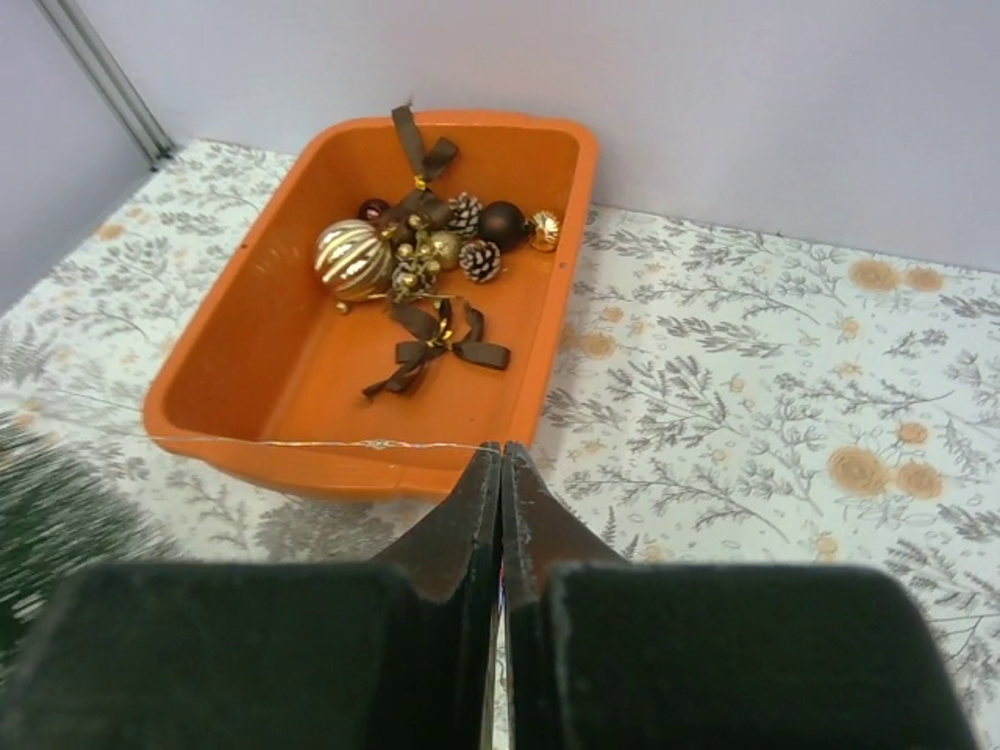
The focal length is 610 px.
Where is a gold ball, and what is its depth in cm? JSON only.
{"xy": [547, 222], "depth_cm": 58.6}
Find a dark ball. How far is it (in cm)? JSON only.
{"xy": [502, 219], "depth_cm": 58.3}
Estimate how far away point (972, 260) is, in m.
0.528
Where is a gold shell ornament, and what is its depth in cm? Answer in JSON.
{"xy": [352, 264], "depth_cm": 54.6}
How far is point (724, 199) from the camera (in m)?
0.580
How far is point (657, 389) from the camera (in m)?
0.505
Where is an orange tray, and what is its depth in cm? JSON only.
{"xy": [269, 366], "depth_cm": 53.1}
